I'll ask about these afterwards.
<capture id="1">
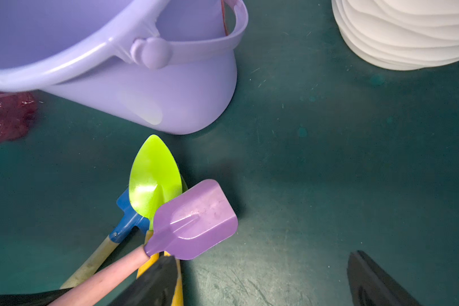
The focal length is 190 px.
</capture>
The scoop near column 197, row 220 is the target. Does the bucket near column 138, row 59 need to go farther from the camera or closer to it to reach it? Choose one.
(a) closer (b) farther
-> (b) farther
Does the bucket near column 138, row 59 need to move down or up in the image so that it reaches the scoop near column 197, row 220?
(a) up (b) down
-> (b) down
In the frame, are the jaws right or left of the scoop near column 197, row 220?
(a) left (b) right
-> (b) right
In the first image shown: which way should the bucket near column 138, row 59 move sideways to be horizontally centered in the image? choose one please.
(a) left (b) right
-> (b) right
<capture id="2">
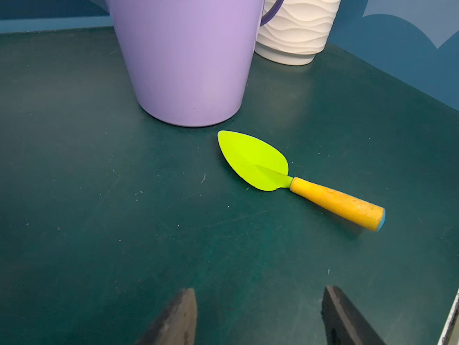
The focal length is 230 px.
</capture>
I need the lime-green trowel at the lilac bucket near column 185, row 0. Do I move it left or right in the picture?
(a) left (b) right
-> (a) left
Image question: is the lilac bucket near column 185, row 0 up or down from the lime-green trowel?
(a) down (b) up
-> (b) up
